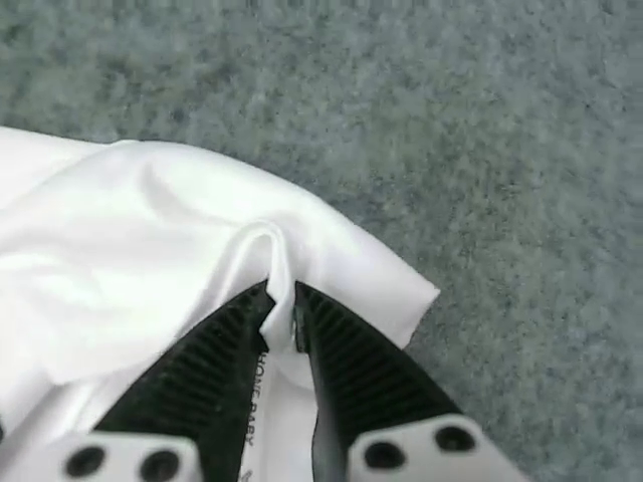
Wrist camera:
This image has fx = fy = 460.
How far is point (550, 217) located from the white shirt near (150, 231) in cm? about 16.2 centimetres
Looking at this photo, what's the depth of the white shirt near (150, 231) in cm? about 12.9 centimetres
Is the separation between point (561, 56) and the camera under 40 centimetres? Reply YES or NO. YES
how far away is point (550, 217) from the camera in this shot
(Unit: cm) about 19.6 centimetres
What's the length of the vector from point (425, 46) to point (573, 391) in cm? about 15.5 centimetres
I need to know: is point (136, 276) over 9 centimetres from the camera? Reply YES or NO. YES
